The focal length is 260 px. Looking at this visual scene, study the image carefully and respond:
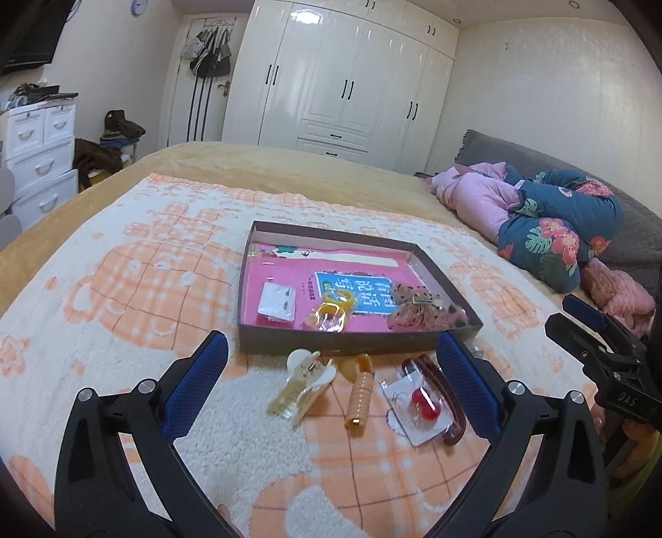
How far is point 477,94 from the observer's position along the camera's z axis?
1885mm

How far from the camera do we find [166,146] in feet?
8.233

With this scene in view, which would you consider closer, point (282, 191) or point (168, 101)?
point (282, 191)

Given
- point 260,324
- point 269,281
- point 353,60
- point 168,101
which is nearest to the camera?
point 260,324

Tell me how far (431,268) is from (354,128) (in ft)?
8.234

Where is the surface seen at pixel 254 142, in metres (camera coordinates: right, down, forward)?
(-0.785, -1.249, 2.327)

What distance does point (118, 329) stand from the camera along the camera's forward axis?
0.184 meters

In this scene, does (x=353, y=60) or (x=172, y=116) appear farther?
(x=172, y=116)

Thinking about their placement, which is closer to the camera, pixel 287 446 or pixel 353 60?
pixel 287 446

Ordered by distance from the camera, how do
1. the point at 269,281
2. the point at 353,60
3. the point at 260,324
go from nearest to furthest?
the point at 260,324 < the point at 269,281 < the point at 353,60

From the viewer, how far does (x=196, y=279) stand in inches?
11.21

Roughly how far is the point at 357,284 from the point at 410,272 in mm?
134

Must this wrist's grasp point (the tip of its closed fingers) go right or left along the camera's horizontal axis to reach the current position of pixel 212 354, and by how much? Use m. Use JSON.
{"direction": "left", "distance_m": 0.046}

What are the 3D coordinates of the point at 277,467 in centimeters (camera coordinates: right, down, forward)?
(-3.7, 14.2, 13.4)

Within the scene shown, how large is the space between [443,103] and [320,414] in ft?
10.930

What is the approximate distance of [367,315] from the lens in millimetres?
314

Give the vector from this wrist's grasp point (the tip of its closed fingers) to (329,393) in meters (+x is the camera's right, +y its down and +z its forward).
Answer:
(-0.001, 0.080, 0.075)

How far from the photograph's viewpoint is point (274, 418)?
6.67 inches

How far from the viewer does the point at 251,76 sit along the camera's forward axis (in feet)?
6.383

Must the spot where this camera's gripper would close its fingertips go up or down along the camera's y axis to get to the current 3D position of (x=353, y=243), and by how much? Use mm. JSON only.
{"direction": "up", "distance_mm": 69}

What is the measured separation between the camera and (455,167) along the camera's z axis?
3.760ft

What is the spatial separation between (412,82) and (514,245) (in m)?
2.559

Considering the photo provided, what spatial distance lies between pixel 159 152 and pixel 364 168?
3.914ft

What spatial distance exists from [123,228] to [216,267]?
21.0 centimetres

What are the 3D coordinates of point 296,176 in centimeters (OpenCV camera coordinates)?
(-12.5, -31.8, 88.7)

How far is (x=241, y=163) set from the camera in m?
0.932

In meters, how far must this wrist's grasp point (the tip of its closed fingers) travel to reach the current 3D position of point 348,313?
0.173
